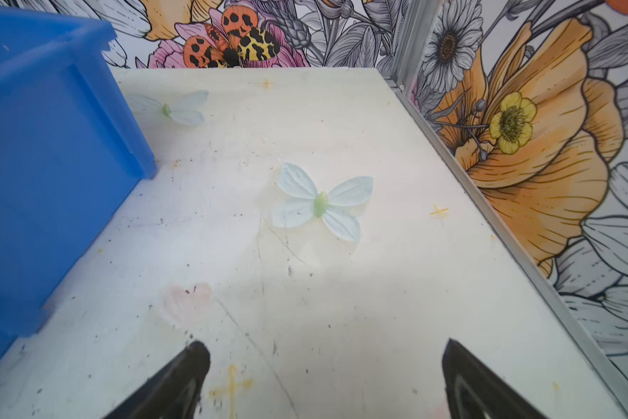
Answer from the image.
What would it take, sideways and vertically, for the arm to point at the bin at 59,169? Use mm.
Answer:
174mm to the left, then 42mm up
Would moving the gripper 370mm in its pointing direction leave it still before the pale butterfly at 321,205?
Answer:
no
What is the depth gap between the gripper fingertips and the bin at 59,169, along the approach direction only? Use mm.
Answer:
around 94mm
